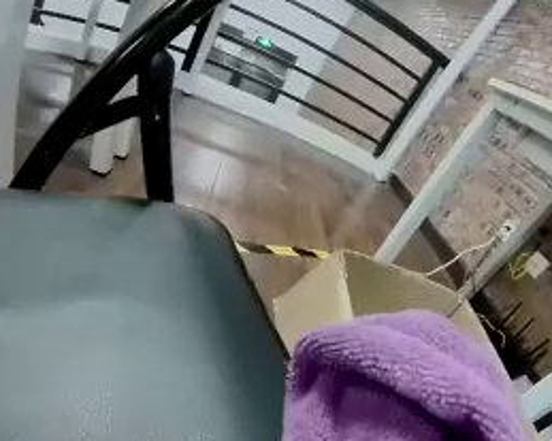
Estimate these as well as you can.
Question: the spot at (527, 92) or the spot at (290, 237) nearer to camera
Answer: spot at (527, 92)

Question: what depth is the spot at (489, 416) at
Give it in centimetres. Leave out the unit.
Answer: 4.4

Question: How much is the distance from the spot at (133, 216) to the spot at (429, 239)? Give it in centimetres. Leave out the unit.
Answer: 177.7

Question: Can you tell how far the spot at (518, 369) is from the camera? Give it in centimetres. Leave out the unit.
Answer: 86.4

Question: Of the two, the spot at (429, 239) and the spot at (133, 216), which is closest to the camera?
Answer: spot at (133, 216)

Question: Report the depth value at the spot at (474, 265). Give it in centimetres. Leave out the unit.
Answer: 128.2

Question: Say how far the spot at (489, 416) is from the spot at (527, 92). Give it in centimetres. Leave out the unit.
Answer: 94.8

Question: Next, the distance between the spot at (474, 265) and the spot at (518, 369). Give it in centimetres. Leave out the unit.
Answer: 54.4

